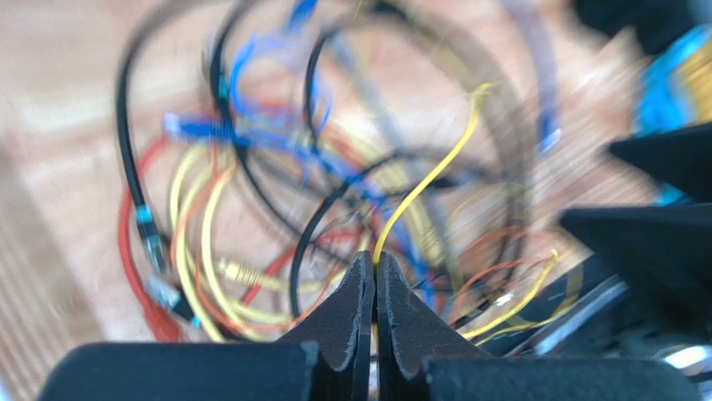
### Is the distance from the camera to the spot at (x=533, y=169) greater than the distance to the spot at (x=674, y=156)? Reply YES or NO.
YES

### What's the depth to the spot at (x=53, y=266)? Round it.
about 0.29 metres

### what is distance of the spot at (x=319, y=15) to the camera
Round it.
about 0.39 metres

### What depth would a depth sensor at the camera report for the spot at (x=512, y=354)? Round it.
about 0.38 metres

